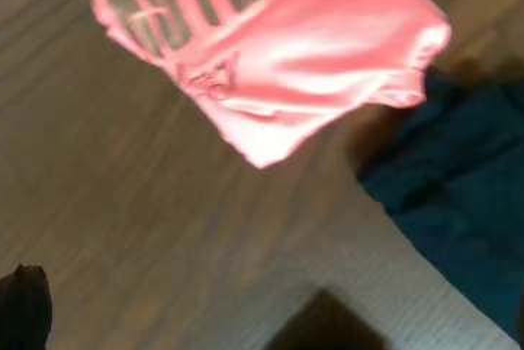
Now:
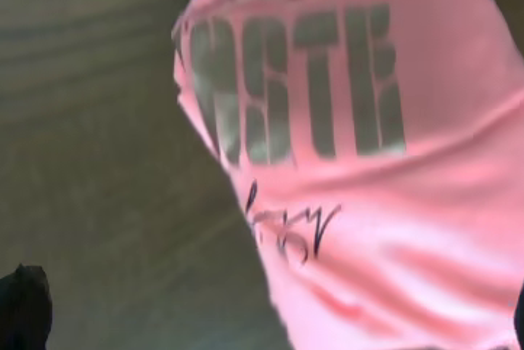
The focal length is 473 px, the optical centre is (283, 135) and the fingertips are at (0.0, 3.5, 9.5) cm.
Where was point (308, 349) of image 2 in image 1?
[261, 156]
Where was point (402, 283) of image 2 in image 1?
[294, 84]
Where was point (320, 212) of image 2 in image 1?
[225, 63]
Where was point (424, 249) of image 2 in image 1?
[297, 56]
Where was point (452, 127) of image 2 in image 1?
out of view
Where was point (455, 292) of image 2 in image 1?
[327, 74]
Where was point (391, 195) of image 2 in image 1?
[265, 31]
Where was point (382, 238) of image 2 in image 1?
[270, 61]
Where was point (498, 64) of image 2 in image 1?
out of view
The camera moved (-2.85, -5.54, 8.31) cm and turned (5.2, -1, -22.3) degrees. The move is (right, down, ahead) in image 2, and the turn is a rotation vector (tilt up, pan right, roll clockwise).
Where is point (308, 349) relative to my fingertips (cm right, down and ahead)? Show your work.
Match in image 1: (261, 156)
Lens distortion: small
Without the rotation = (261, 156) rotated by (-5.2, 1, 22.3) degrees = (254, 190)
Disparity in y = 190 − 349 = -159 px
Pixels from centre = 190 − 135 = 55 px
Depth = (focal length × move down − pixels from centre × move ahead) / disparity = (473 × (-5.54) − 55 × 8.31) / (-159) = (-2620.42 − 457.05) / (-159) = -3077.47 / (-159) = 19.4 cm
Right of the camera = (x − centre x) × depth / focal length = (308 − 283) × 19.4 / 473 = 1.0 cm
Down from the camera = (y − centre y) × depth / focal length = (349 − 135) × 19.4 / 473 = 8.8 cm
From the fingertips = (right, down, depth) − fingertips = (1.0, 8.8, 19.4) − (0.0, 3.5, 9.5) = (1.0, 5.3, 9.9) cm
If I closed now, would that point be between the fingertips? no
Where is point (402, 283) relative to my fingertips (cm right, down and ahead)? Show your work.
Match in image 1: (294, 84)
Lens distortion: small
Without the rotation = (294, 84) rotated by (-5.2, 1, 22.3) degrees = (312, 136)
Disparity in y = 136 − 283 = -147 px
Pixels from centre = 136 − 135 = 1 px
Depth = (focal length × move down − pixels from centre × move ahead) / disparity = (473 × (-5.54) − 1 × 8.31) / (-147) = (-2620.42 − 8.31) / (-147) = -2628.73 / (-147) = 17.9 cm
Right of the camera = (x − centre x) × depth / focal length = (402 − 283) × 17.9 / 473 = 4.5 cm
Down from the camera = (y − centre y) × depth / focal length = (283 − 135) × 17.9 / 473 = 5.6 cm
From the fingertips = (right, down, depth) − fingertips = (4.5, 5.6, 17.9) − (0.0, 3.5, 9.5) = (4.5, 2.1, 8.4) cm
If I closed now, would that point be between the fingertips? no
